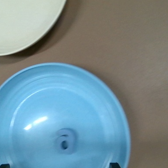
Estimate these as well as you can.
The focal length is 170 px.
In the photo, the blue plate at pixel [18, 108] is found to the left of the gripper.
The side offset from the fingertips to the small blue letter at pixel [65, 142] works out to 3 mm right.
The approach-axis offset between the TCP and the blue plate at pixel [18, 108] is 87 mm.
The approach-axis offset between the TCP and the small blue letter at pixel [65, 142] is 70 mm.
